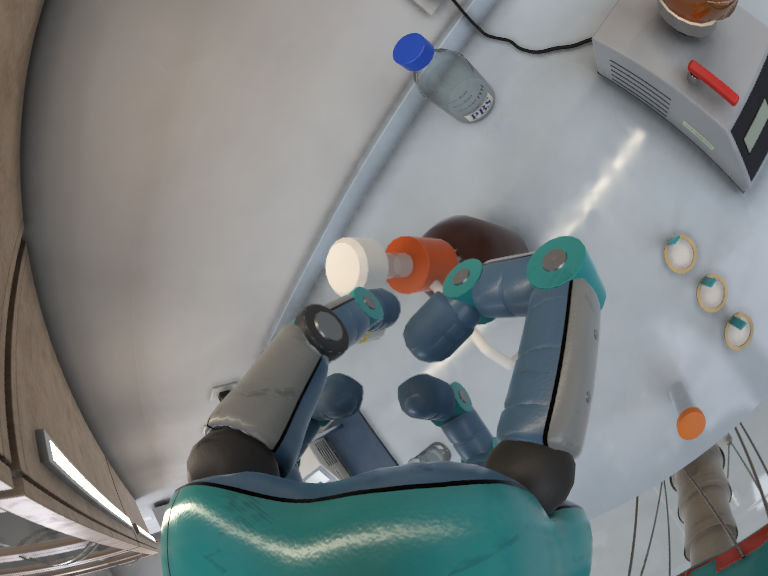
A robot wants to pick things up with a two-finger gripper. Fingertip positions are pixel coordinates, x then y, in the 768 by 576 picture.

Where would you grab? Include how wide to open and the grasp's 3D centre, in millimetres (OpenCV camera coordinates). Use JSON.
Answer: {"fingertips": [[470, 132], [501, 92]], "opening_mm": 87, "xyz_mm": [160, -275, 434]}

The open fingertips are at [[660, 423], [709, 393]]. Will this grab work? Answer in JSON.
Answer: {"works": true}

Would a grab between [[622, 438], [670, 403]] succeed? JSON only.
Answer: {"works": false, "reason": "finger_hits_object"}

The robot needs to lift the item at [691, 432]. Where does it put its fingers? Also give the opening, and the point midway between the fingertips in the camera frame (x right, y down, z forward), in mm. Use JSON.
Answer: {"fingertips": [[667, 425], [706, 402]], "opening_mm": 56, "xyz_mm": [348, 145, 230]}

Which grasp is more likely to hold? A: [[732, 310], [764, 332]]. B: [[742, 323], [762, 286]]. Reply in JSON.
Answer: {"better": "A", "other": "finger_hits_object"}

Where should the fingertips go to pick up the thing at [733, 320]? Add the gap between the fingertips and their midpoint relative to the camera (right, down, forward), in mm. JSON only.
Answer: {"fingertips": [[733, 334], [737, 308]], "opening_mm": 32, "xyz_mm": [435, 41, 222]}

